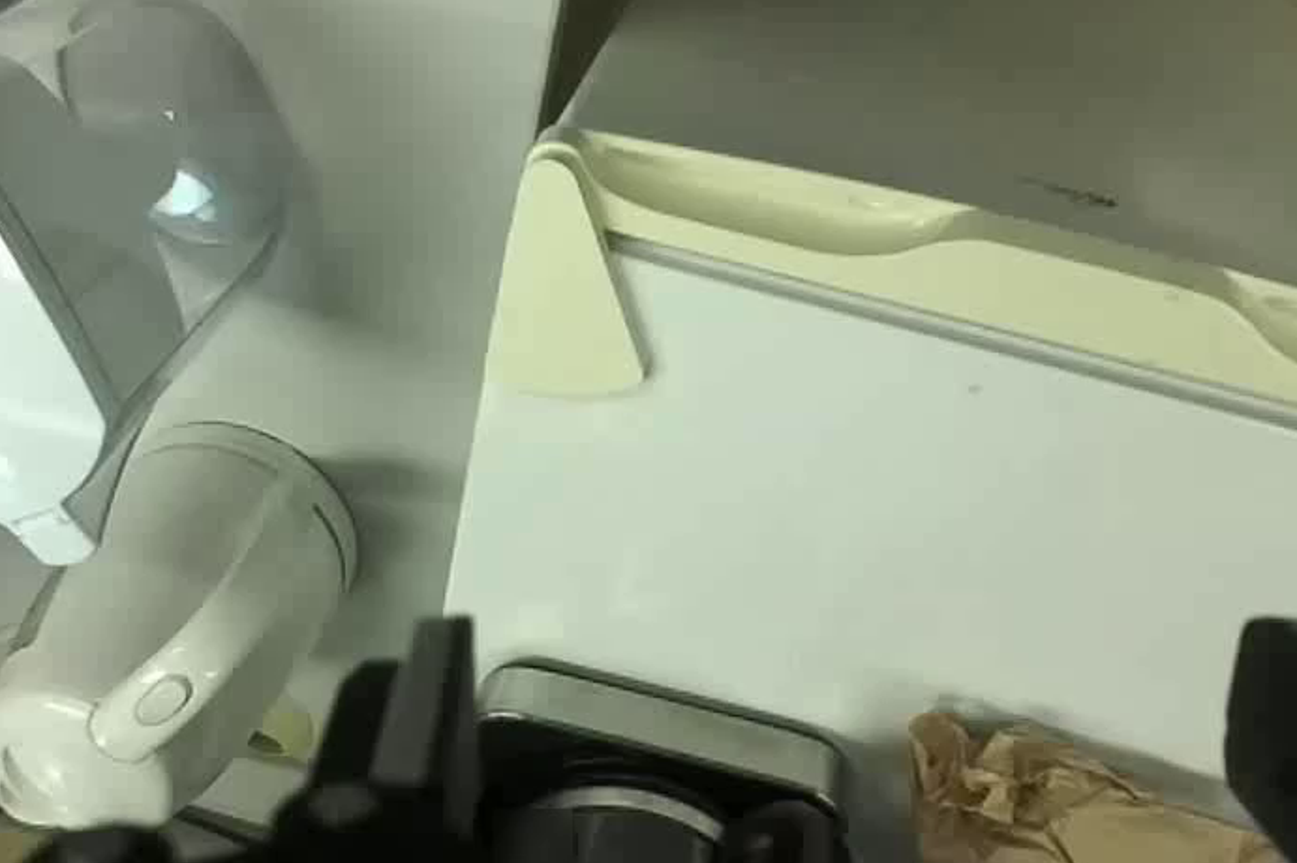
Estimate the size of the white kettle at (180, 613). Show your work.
Real size ≈ 25.5 cm
Edge pixels: (48, 824), (286, 446)
Apparent size = √((286 - 48)² + (824 - 446)²) = 447 px
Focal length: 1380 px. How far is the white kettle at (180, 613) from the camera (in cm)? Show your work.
Depth = focal length · real size / apparent size = 1380 · 25.5 / 447 = 78.7 cm
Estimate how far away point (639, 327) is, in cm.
60.3
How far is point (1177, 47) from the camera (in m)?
0.867
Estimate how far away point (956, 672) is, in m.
0.671
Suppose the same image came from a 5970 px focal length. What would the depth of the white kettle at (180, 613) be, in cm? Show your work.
Depth = focal length · real size / apparent size = 5970 · 25.5 / 447 = 340.6 cm
